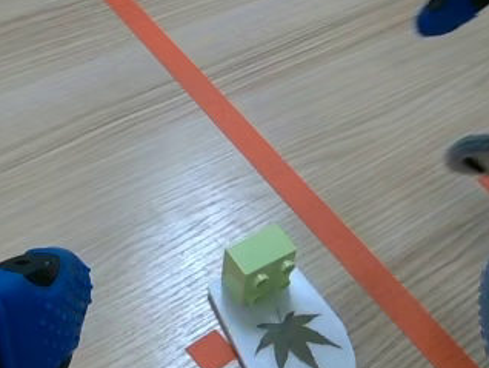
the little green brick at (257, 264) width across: 1.7 inches
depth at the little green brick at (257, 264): 11.5 inches
